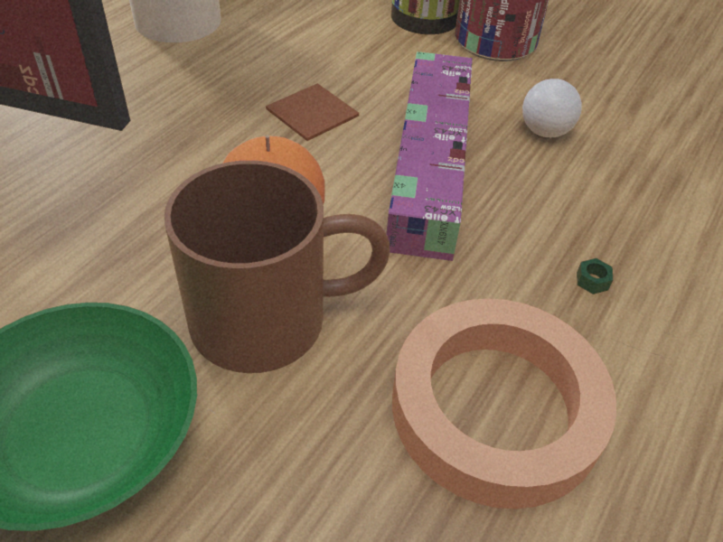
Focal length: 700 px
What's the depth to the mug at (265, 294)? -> ~13.3in.
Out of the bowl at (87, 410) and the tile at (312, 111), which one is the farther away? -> The tile.
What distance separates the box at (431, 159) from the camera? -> ~18.1in.
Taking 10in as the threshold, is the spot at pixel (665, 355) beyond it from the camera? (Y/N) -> Y.
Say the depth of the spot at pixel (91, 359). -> ~14.8in.
